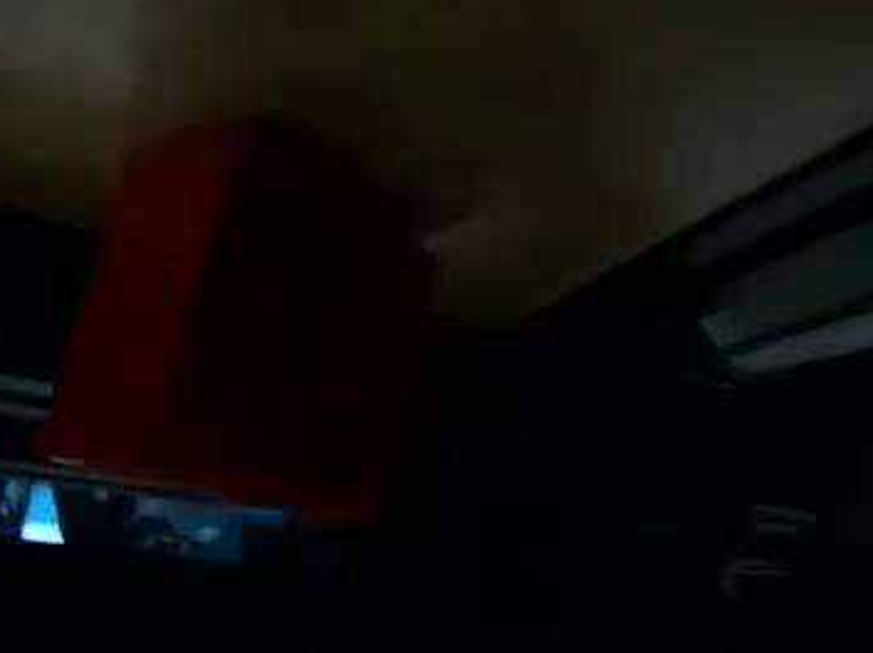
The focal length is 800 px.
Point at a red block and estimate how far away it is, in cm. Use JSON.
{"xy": [238, 374], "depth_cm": 7.8}
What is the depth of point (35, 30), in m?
0.068
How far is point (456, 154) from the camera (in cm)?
8.2
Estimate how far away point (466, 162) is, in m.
0.083
